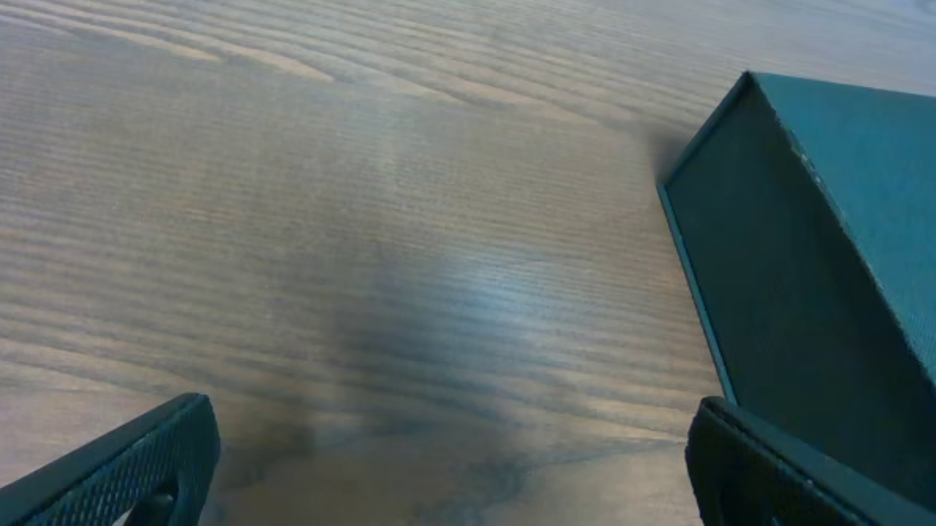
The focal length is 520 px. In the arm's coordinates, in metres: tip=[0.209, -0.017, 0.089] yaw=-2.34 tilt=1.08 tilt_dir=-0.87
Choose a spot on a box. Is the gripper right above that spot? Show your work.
Box: pixel (805, 190)
Where the gripper would land: (388, 504)
Error right in the picture ≈ 0.140 m
Error up in the picture ≈ 0.100 m
Picture right, in the arm's axes = (cos(yaw), sin(yaw)) = (cos(-2.34), sin(-2.34)) = (-0.696, -0.718)
Picture up, in the arm's axes = (-sin(yaw), cos(yaw)) = (0.718, -0.696)
Move = error right × picture right + error up × picture up = 0.140 × (-0.696, -0.718) + 0.100 × (0.718, -0.696) = (-0.026, -0.170) m
Target = tip + move = (0.209, -0.017) + (-0.026, -0.170) = (0.183, -0.187) m
Distance to move = √((-0.026)² + (-0.170)²) = 0.172 m
Lined up (within 0.02 m)? 0.172 ≥ 0.02, so no
